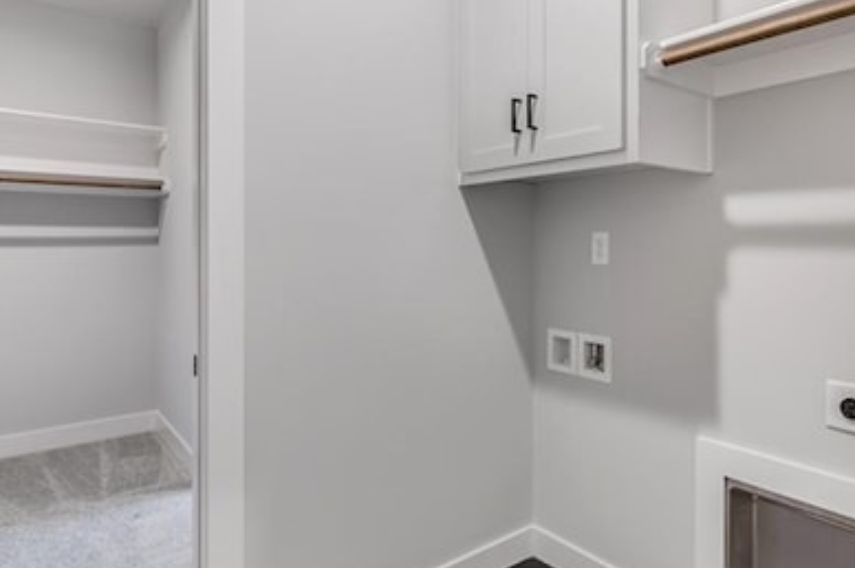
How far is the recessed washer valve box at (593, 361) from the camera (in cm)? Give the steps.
Endpoints: (595, 335), (595, 380)
Real span ≈ 15.9 cm
Span in the image = 380 - 335 = 45 px
Focal length ≈ 590 px
Distance from the camera = focal length · real span / span in the image = 590 · 15.9 / 45 = 208.5 cm
